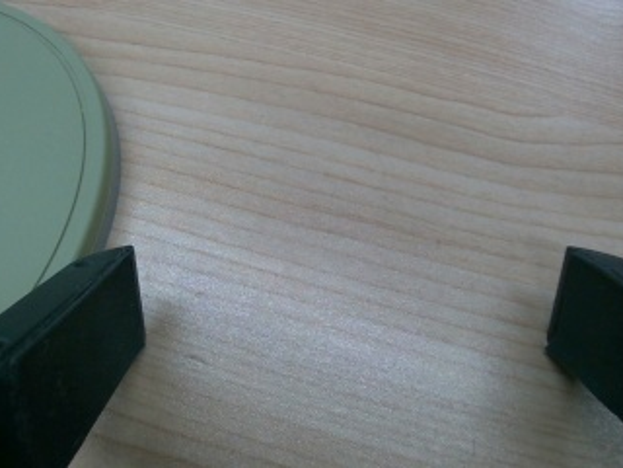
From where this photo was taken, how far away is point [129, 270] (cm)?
7.7
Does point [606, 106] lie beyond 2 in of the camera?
yes
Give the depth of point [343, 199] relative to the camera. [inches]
4.3
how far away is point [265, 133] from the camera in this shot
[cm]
12.0
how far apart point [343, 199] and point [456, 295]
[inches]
1.4
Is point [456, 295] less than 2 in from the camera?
no
